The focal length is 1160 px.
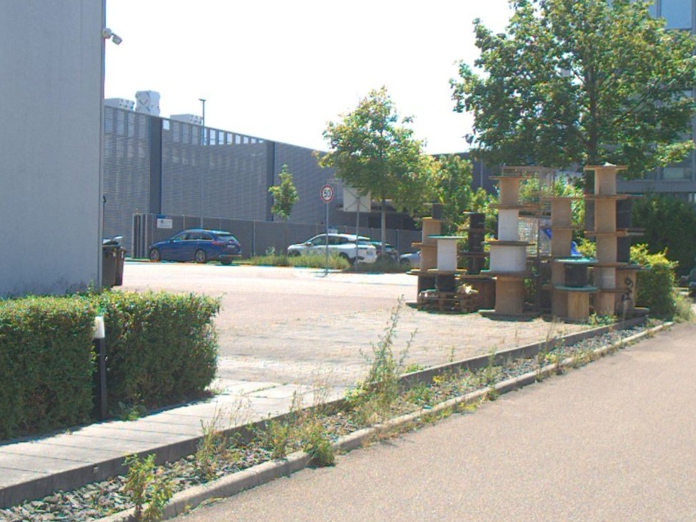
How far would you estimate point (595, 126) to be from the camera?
114ft

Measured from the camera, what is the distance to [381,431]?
9270mm

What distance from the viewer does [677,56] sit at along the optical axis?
3649 cm

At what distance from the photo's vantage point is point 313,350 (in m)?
14.6

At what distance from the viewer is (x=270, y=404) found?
374 inches

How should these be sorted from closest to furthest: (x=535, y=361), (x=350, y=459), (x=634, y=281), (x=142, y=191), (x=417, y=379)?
(x=350, y=459) → (x=417, y=379) → (x=535, y=361) → (x=634, y=281) → (x=142, y=191)

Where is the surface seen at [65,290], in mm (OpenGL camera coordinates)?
(-2443, -245, -9888)

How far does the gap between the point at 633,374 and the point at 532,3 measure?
24786mm

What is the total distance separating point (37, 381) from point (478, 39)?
30.3 metres

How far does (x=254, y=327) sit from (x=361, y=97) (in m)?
28.4

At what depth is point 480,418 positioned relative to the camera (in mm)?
10735

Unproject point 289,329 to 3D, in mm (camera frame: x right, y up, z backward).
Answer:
(-904, -1006, -18036)

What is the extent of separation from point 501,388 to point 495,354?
174 centimetres

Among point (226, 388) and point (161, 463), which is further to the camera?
point (226, 388)

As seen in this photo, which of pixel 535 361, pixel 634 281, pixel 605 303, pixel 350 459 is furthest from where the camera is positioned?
pixel 634 281

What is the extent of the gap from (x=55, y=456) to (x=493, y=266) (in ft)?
56.3

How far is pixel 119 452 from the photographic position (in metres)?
7.11

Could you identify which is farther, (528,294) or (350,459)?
(528,294)

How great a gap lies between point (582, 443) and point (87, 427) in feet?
12.7

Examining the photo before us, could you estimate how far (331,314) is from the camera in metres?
21.5

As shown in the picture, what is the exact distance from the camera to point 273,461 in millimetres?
7869

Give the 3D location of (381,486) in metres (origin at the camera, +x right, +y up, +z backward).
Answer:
(0.21, -1.38, -7.60)

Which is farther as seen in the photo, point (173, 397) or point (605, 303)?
point (605, 303)
